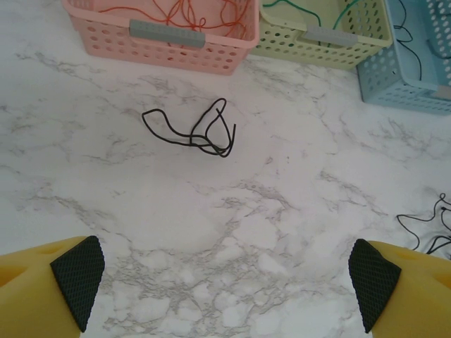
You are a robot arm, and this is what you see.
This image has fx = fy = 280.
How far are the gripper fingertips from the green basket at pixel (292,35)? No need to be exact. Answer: 361 millimetres
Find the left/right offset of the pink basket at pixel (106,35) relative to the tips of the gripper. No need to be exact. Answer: left by 138 millimetres
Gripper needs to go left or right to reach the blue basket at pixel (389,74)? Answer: right
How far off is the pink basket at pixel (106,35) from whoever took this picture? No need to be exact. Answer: 303 millimetres
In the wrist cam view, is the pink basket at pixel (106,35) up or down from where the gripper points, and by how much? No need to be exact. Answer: up by 54 millimetres
